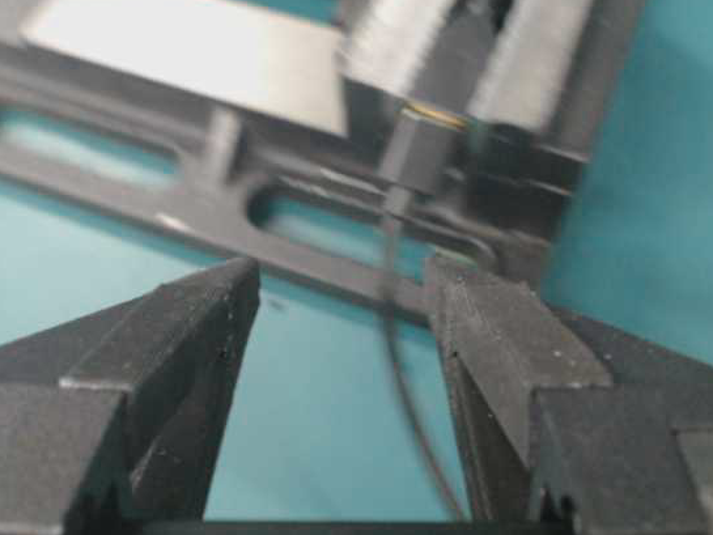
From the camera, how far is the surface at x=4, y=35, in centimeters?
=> Estimated at 27.3 cm.
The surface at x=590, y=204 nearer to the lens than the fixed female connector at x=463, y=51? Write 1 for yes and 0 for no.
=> 0
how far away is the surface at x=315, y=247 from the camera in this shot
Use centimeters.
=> Approximately 25.5 cm.
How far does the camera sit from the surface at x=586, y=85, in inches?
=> Estimated at 9.1 in.
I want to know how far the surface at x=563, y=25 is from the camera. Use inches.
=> Approximately 9.0 in.
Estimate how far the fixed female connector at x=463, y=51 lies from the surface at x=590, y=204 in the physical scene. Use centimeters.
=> Estimated: 7.8 cm.
